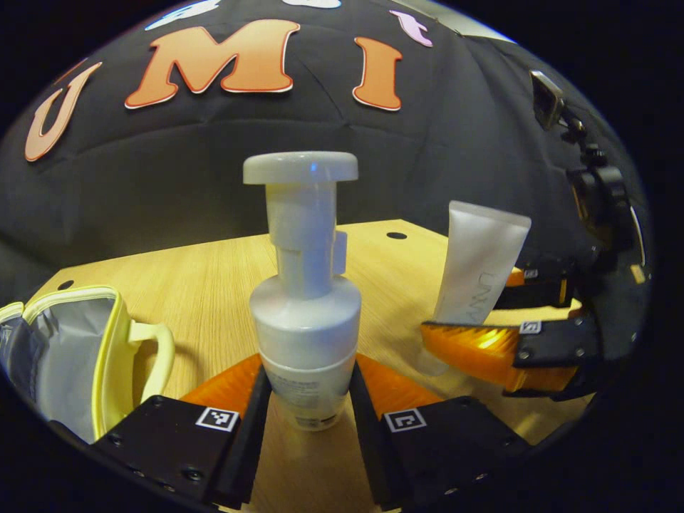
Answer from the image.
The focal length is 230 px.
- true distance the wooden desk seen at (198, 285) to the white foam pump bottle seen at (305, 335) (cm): 35.0
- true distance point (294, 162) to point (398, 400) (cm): 11.7
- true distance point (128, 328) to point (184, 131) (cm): 43.4
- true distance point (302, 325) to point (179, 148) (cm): 49.6
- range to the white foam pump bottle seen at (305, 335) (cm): 7.6
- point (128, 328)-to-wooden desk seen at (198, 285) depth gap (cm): 18.6
